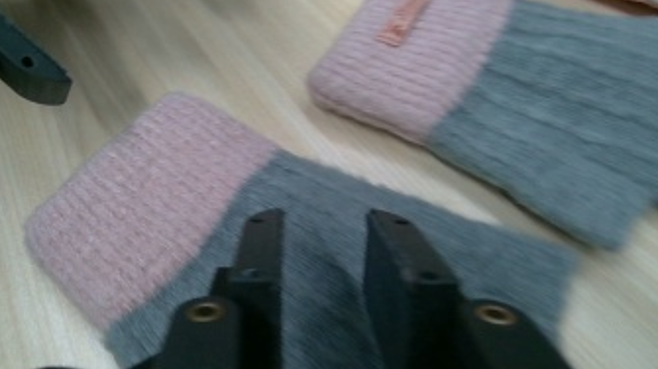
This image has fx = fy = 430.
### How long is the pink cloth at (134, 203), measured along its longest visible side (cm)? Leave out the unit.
7.9

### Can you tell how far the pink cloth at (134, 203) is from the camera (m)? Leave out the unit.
0.138

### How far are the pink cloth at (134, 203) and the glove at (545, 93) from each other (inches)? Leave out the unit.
5.6

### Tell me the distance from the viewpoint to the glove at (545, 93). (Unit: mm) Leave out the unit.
143

